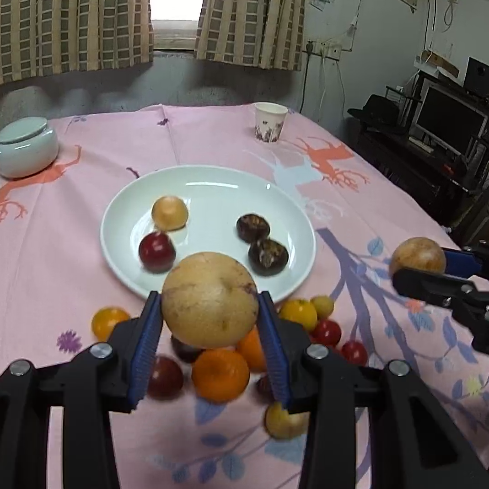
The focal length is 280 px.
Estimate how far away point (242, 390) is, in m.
0.19
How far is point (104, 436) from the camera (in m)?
0.04
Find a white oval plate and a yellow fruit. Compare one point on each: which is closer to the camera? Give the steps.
White oval plate: pixel (217, 194), depth ≈ 41.2 cm
Yellow fruit: pixel (300, 312), depth ≈ 24.1 cm
Compare the depths: 24.1 < 41.2
Closer to the camera: yellow fruit
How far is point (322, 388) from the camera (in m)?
0.06
